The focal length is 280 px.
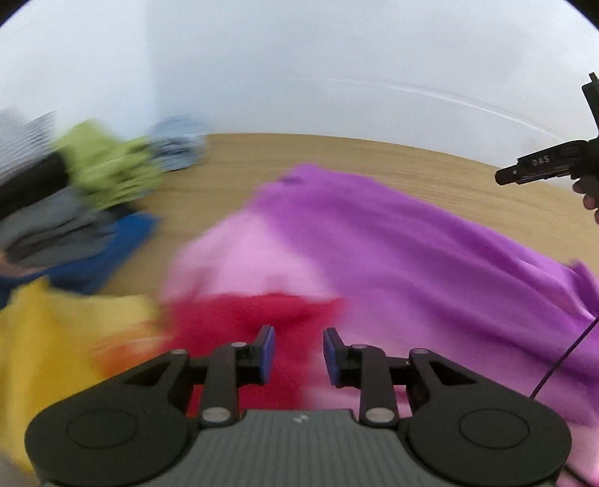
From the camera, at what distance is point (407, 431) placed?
0.05m

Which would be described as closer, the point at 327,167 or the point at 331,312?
the point at 331,312

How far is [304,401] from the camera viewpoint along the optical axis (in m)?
0.20

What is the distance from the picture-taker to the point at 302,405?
0.658ft

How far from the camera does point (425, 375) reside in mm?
72

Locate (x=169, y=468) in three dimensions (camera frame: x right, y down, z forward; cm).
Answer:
(-2.4, 4.1, 3.7)

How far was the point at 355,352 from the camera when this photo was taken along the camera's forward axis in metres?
0.10

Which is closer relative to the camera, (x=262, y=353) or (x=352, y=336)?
(x=262, y=353)

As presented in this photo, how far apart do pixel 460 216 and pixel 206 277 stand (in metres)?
0.39

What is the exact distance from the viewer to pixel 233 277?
308 mm

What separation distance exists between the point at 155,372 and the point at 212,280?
0.766 feet

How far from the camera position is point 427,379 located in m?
0.07

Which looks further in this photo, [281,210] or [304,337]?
[281,210]

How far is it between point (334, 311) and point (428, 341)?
10.0 centimetres

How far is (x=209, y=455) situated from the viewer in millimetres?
42

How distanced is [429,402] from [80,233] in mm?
404

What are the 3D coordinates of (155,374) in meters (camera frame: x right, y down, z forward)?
(-0.046, 0.038, 0.075)
